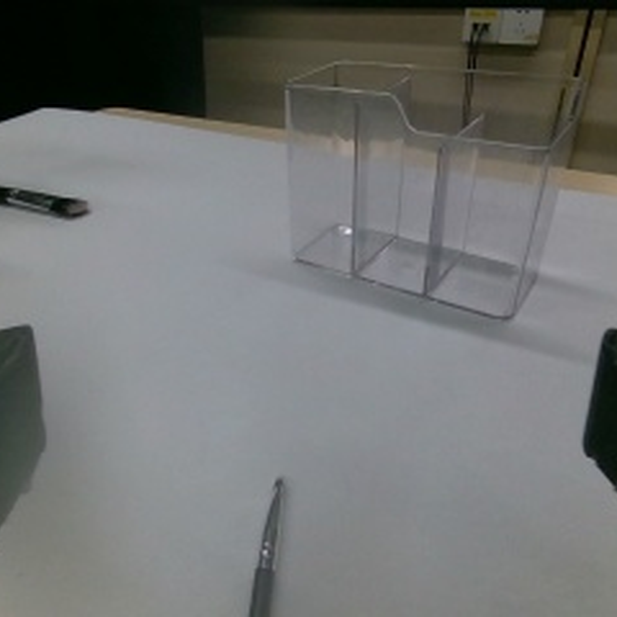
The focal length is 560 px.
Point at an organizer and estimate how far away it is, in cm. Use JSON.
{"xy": [430, 147], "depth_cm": 24.5}
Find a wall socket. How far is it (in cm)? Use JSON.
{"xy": [518, 29], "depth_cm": 127.5}
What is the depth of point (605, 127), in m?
1.308
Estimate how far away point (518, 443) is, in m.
0.207
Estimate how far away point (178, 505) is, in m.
0.194
